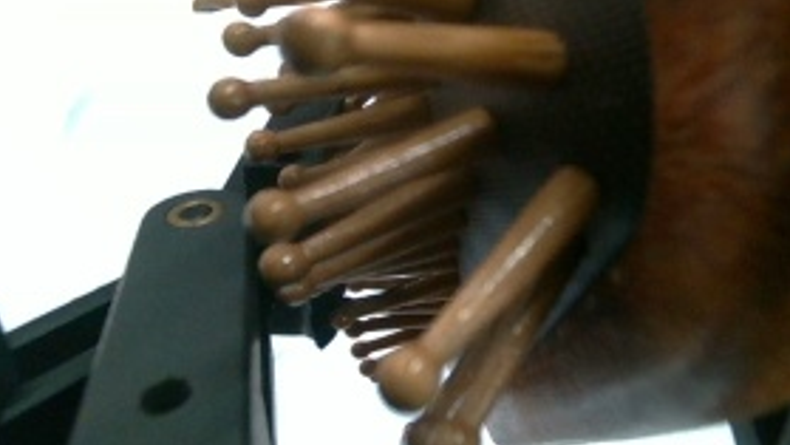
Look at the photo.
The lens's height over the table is 11.5 inches.
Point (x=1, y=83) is 0.0 inches above the table.
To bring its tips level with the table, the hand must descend 8.9 inches.
